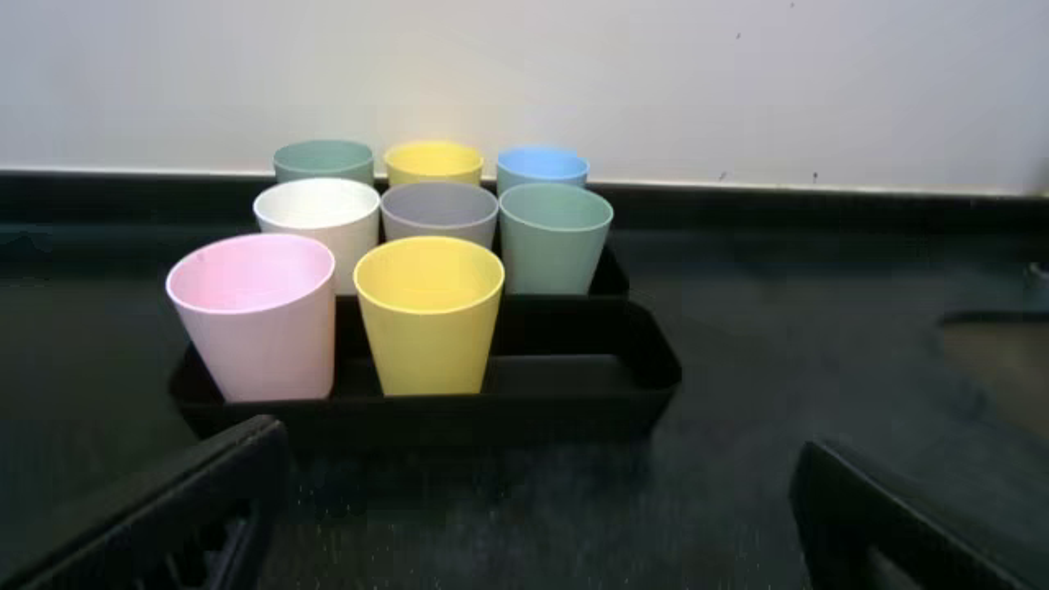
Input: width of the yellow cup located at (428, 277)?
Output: 6.3 cm
